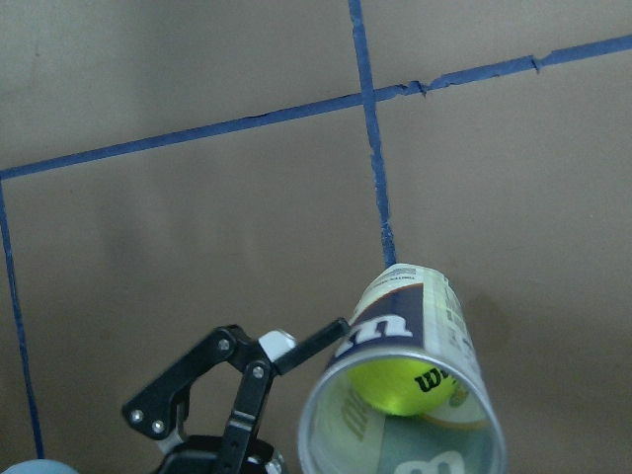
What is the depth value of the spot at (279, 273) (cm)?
41 centimetres

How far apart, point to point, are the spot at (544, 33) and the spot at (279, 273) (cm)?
28 centimetres

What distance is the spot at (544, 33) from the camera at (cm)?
34 centimetres

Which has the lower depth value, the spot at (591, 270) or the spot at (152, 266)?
the spot at (591, 270)

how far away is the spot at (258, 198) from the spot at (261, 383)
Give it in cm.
23 centimetres

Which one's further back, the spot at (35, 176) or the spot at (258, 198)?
the spot at (35, 176)

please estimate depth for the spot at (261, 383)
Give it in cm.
20 centimetres

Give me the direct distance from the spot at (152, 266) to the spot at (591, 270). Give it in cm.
38 centimetres

